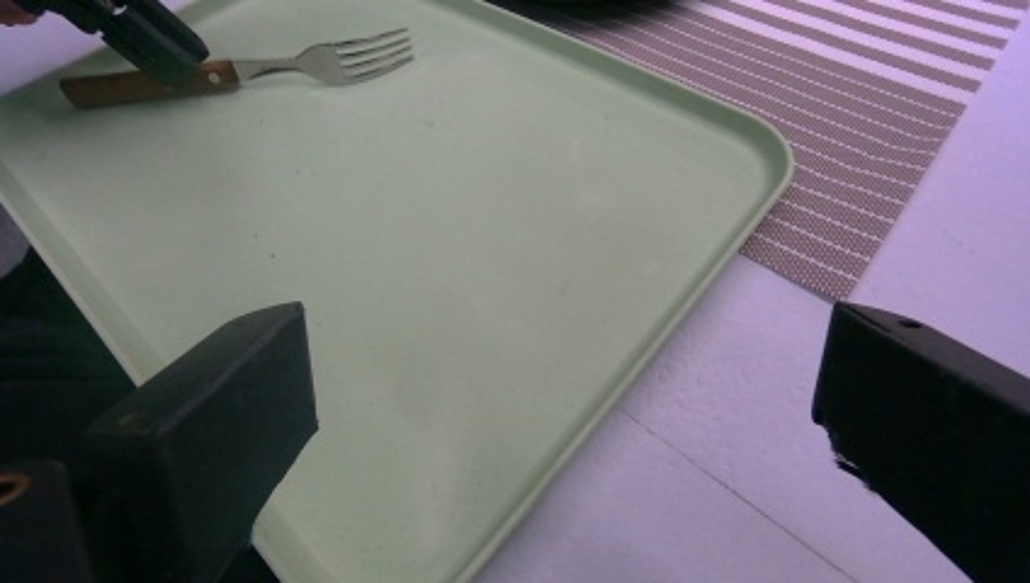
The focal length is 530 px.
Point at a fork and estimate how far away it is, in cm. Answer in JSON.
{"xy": [353, 61], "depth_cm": 31.9}
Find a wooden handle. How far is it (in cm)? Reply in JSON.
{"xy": [91, 91], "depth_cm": 30.6}
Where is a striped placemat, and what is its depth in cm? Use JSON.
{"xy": [861, 71], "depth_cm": 28.3}
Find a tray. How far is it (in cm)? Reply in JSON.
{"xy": [499, 202], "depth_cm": 24.7}
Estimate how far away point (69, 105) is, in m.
0.32
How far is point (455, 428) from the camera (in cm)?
18.9
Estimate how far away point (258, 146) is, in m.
0.28
